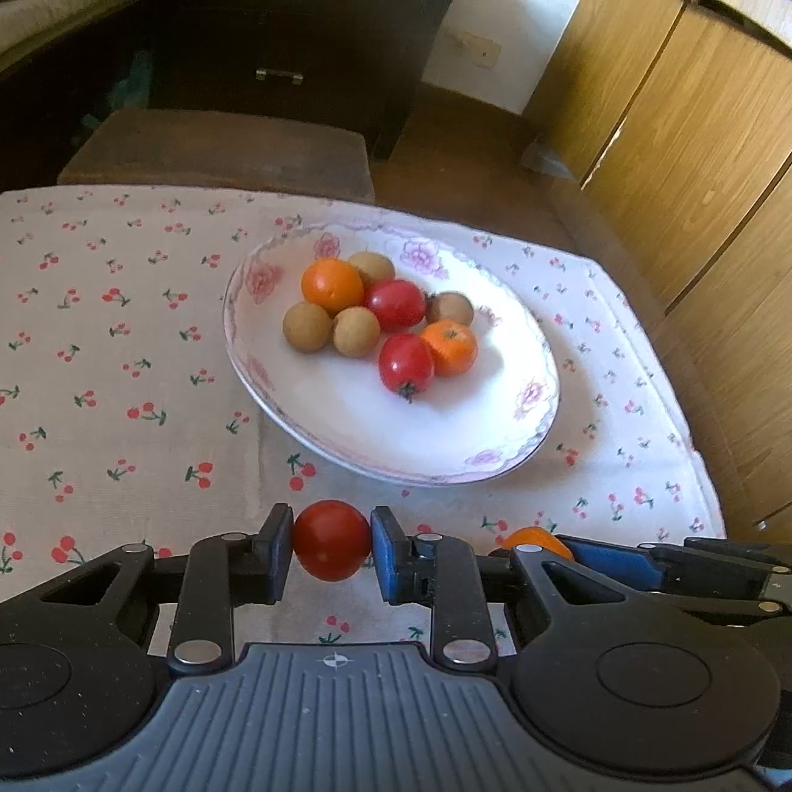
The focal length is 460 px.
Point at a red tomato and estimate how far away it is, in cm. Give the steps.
Pixel: (332, 540)
Opposite edges: (298, 515), (363, 564)
Apparent size = √((363 - 298)² + (564 - 515)²) = 81 px
Real size ≈ 2.7 cm
Distance = focal length × real size / apparent size = 460 × 2.7 / 81 = 15.3 cm
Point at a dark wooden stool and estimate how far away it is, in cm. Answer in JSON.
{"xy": [220, 156], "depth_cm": 34.5}
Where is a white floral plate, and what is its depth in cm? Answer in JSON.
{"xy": [459, 450], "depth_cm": 22.4}
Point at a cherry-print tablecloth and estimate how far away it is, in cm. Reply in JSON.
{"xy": [31, 395], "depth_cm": 19.2}
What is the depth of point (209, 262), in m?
0.276
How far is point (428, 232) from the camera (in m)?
0.335
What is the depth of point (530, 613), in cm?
7.8
